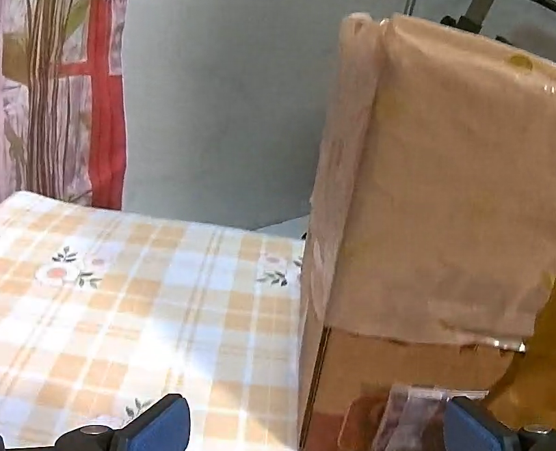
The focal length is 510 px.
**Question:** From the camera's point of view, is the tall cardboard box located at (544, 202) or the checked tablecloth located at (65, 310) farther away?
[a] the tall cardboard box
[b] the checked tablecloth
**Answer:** [b] the checked tablecloth

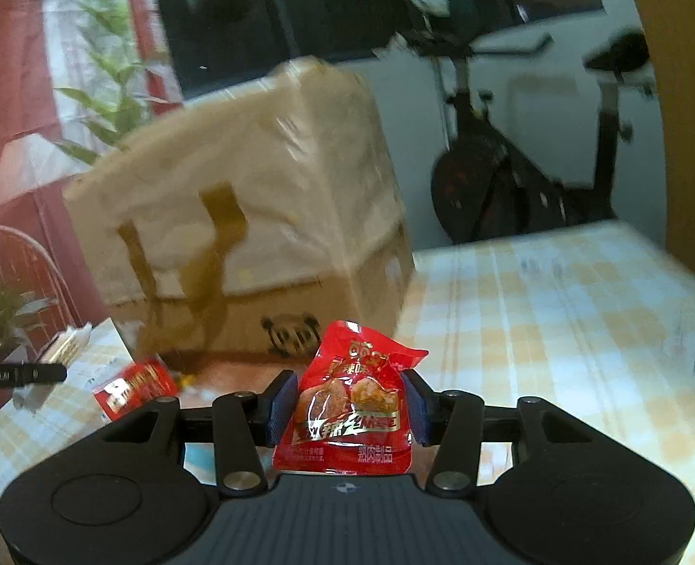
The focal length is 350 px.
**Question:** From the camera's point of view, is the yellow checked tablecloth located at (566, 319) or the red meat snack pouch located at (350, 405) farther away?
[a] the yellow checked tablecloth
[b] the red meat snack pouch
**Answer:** [a] the yellow checked tablecloth

